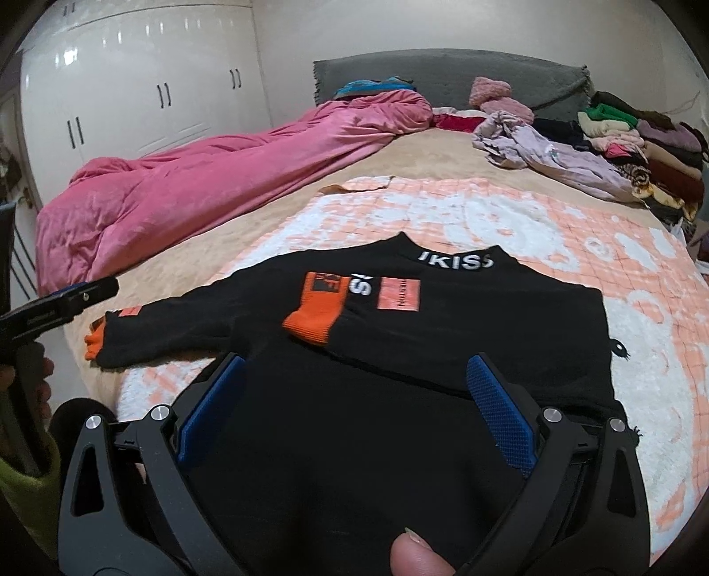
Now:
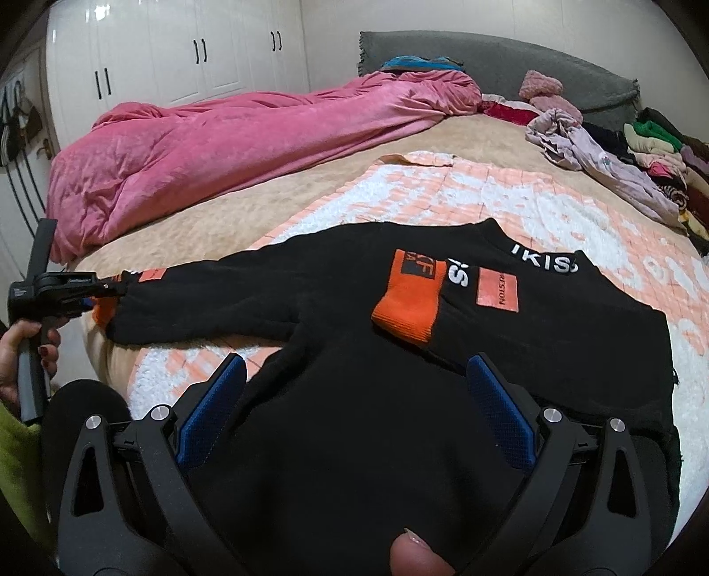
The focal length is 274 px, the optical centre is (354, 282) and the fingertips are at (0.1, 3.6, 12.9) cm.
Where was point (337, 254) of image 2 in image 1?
[265, 281]
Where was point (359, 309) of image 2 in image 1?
[276, 322]
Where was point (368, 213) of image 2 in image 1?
[300, 243]
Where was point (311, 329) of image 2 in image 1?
[240, 340]
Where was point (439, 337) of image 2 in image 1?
[337, 339]
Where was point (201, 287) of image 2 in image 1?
[166, 318]
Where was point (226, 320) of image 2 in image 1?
[183, 341]
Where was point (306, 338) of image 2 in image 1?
[236, 348]
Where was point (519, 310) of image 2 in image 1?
[420, 309]
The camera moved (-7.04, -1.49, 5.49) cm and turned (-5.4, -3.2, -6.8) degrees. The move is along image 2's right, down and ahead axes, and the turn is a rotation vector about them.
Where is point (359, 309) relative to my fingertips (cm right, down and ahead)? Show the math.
Same point in image 1: (276, 322)
Lens distortion: small
Without the rotation = (276, 322) rotated by (5.4, 3.2, 6.8) degrees = (290, 287)
Disparity in x = 290 - 359 = -69 px
Pixels from centre = 290 - 354 = -64 px
Depth = (focal length · move right - pixels from centre · move ahead) / disparity = (274 · (-7.04) - (-64) · 5.49) / (-69) = (-1928.96 - (-351.36)) / (-69) = -1577.6 / (-69) = 22.9 cm
Right of the camera = (x - centre x) · depth / focal length = (359 - 354) · 22.9 / 274 = 0.4 cm
Down from the camera = (y - centre y) · depth / focal length = (309 - 282) · 22.9 / 274 = 2.3 cm
Offset = (right, down, depth) - fingertips = (0.4, 2.3, 22.9) - (0.1, 3.6, 12.9) = (0.3, -1.3, 10.0) cm
Between the fingers? no
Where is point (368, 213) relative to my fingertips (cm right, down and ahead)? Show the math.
Same point in image 1: (300, 243)
Lens distortion: small
Without the rotation = (300, 243) rotated by (5.4, 3.2, 6.8) degrees = (321, 211)
Disparity in x = 321 - 368 = -47 px
Pixels from centre = 321 - 354 = -33 px
Depth = (focal length · move right - pixels from centre · move ahead) / disparity = (274 · (-7.04) - (-33) · 5.49) / (-47) = (-1928.96 - (-181.17)) / (-47) = -1747.79 / (-47) = 37.2 cm
Right of the camera ≈ 2.0 cm
Down from the camera ≈ -9.6 cm
Offset = (right, down, depth) - fingertips = (2.0, -9.6, 37.2) - (0.1, 3.6, 12.9) = (1.9, -13.2, 24.3) cm
Between the fingers? no
